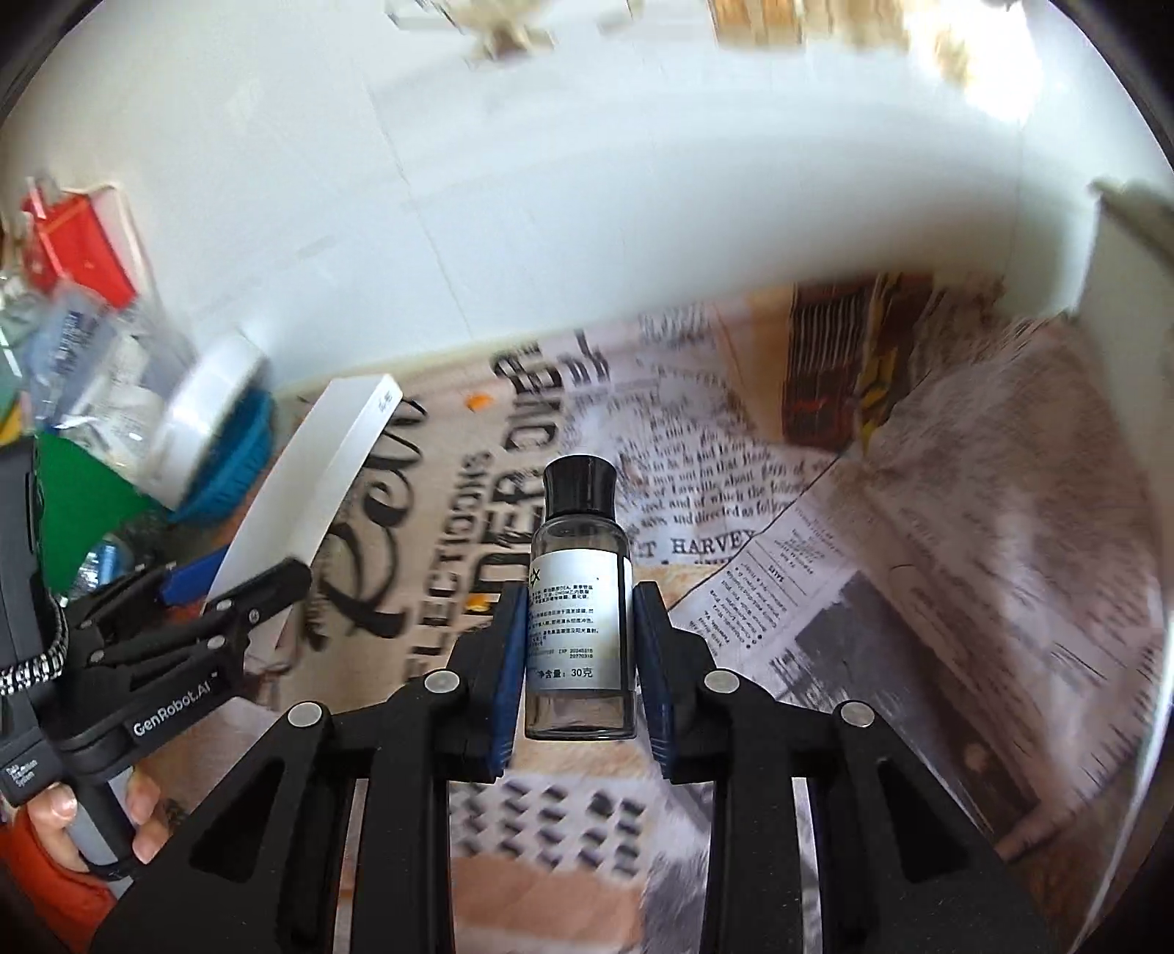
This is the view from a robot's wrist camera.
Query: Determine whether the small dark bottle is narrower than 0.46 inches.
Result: No
